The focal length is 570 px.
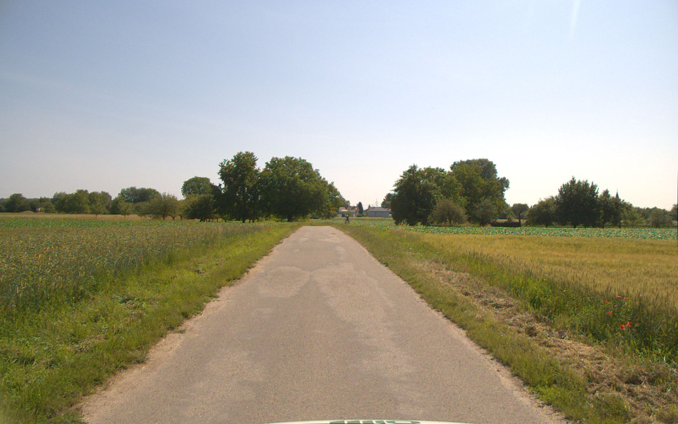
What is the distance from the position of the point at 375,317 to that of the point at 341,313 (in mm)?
521

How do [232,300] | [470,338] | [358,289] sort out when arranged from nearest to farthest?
1. [470,338]
2. [232,300]
3. [358,289]

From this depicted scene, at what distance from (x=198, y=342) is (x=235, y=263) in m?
7.68

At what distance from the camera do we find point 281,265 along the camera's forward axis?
51.2ft

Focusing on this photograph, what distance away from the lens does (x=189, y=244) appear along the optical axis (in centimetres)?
1557

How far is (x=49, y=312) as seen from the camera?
6.75 metres

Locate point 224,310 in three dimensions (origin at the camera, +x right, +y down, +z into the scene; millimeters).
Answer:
(-1839, 1480, 8689)

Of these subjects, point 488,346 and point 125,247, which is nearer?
point 488,346

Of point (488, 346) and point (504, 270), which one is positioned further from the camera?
point (504, 270)

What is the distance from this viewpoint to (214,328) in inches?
293

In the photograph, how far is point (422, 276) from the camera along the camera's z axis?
12173 millimetres

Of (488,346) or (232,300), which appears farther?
(232,300)

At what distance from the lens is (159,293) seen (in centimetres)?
966

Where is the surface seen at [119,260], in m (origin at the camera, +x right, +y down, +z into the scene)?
(-4.31, 0.95, 10.93)

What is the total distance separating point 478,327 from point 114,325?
456cm

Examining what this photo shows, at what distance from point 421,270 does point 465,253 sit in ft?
8.06

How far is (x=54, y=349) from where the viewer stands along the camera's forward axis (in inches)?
231

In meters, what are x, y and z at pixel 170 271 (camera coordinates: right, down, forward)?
(-3.68, 1.26, 12.02)

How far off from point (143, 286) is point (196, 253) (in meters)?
5.32

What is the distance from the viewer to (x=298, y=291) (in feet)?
34.6

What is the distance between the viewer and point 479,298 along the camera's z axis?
960cm

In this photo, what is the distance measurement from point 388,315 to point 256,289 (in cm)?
341

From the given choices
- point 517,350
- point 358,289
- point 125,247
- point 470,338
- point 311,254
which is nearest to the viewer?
point 517,350
